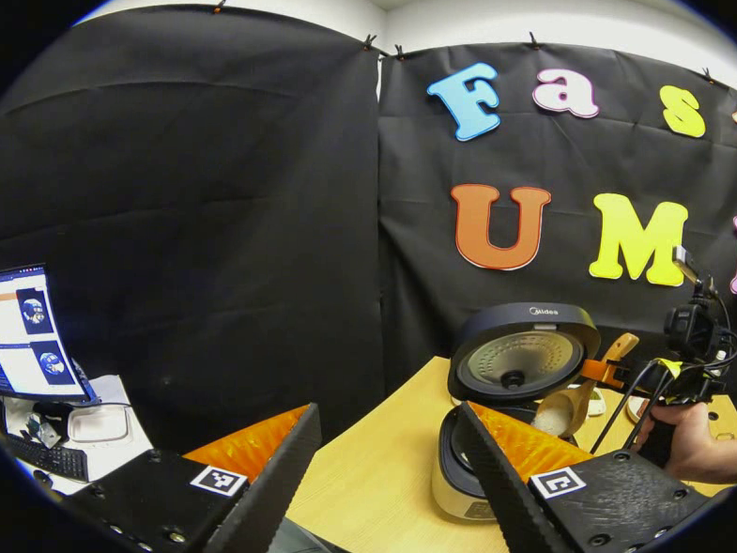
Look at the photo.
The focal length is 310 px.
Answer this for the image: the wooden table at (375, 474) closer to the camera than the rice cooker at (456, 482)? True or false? false
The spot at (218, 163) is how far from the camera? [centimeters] About 65.1 cm.
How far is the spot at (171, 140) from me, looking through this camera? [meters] Estimated at 0.546 m.
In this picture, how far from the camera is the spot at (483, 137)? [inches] The depth is 33.6 in.
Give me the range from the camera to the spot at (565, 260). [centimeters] 75.9 cm from the camera.
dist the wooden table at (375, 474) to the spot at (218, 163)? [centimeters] About 84.4 cm, straight-line.
